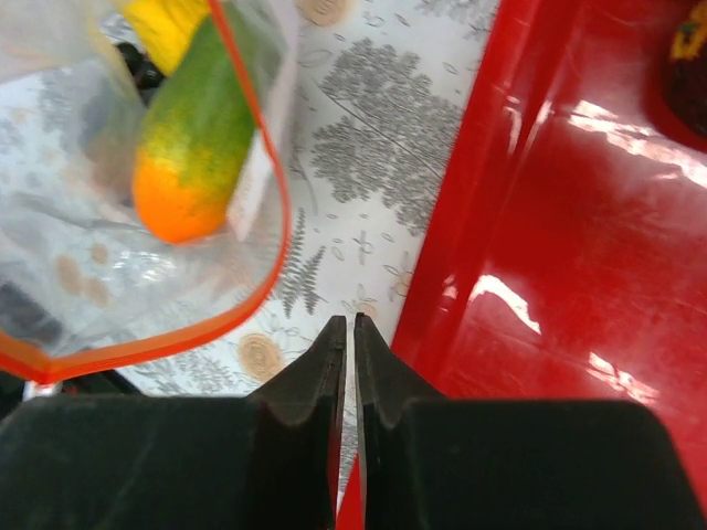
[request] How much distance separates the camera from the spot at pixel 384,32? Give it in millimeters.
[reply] 231 millimeters.
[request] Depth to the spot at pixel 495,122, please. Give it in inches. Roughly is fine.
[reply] 6 inches.
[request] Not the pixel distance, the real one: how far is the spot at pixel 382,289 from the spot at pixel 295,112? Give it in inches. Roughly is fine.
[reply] 5 inches.
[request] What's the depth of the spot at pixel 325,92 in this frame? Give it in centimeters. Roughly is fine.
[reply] 25 centimeters.
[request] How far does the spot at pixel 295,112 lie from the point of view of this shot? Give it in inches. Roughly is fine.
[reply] 10 inches.
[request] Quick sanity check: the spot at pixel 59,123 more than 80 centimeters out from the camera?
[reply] No.
